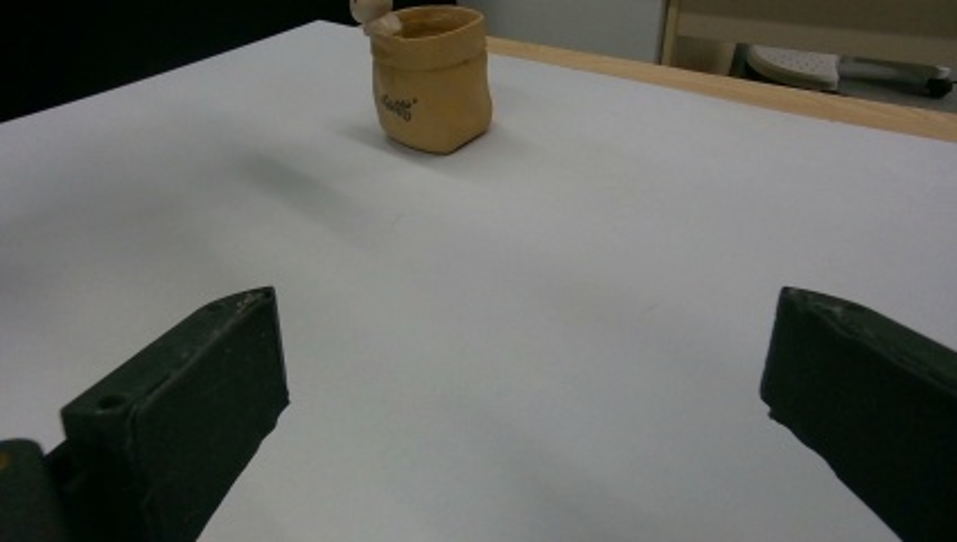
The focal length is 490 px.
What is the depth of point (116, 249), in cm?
28.6
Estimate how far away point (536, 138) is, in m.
0.34
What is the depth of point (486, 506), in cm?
15.5
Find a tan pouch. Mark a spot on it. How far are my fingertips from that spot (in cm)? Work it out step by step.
Where the fingertips would meet: pixel (516, 308), depth ≈ 11.2 cm
Tan pouch: pixel (429, 62), depth ≈ 29.3 cm
Forward = object depth - fingertip depth = 29.3 - 11.2 = 18.1 cm
Right of the fingertips ≈ -3.7 cm
Down from the fingertips ≈ -13.4 cm
Total distance = sqrt(forward^2 + right^2 + down^2) = sqrt(18.1^2 + (-3.7)^2 + (-13.4)^2) = 22.8 cm
